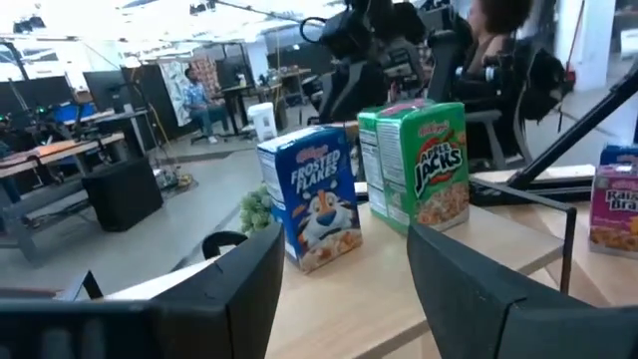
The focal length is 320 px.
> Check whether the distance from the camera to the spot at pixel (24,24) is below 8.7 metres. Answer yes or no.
Yes
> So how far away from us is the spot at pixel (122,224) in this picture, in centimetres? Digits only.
317.5
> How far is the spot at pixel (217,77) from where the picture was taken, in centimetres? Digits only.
481.9
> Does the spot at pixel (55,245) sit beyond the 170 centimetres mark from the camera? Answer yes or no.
Yes
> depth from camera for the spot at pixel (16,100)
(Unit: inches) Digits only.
128.2
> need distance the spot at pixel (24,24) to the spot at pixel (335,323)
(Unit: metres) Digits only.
5.699
